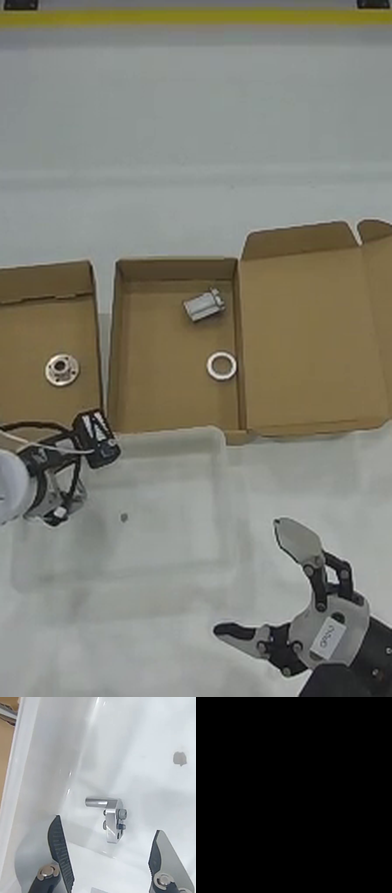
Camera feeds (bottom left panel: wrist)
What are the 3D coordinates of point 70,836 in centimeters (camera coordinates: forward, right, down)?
(20.4, -3.0, 4.5)

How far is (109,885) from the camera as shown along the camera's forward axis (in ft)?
0.718

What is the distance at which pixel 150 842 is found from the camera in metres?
0.201

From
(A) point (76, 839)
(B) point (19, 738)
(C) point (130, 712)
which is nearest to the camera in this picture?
(B) point (19, 738)

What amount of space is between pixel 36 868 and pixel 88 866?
0.424ft

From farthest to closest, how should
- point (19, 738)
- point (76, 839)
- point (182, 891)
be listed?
point (76, 839) → point (19, 738) → point (182, 891)

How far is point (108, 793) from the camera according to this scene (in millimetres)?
190

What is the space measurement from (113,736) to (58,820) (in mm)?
94

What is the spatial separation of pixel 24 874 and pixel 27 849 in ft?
0.045

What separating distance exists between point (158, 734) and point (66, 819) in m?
0.115

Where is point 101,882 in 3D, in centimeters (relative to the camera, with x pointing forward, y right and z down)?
(21.9, 0.4, 10.5)

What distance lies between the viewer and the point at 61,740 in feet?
0.545

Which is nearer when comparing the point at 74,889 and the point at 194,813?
the point at 194,813

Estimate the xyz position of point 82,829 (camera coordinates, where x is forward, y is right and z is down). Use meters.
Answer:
(0.202, -0.016, 0.037)

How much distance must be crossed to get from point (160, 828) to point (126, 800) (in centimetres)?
4.7

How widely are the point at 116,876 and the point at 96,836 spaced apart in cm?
5.9

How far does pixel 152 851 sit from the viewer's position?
113mm

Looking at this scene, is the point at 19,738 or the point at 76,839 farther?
the point at 76,839

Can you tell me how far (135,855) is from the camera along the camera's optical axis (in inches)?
8.09

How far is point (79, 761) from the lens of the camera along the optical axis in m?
0.183

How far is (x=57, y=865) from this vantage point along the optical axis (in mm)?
91

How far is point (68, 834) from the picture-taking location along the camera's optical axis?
20.3 centimetres

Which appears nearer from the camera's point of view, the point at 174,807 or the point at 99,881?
the point at 174,807
